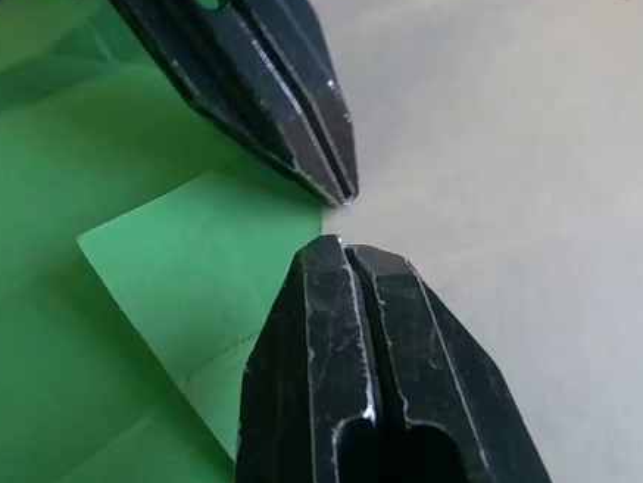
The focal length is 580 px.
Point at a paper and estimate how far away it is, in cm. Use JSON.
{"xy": [197, 284], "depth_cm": 11.9}
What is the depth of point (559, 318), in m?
0.13
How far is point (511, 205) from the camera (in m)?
0.15
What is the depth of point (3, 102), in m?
0.14
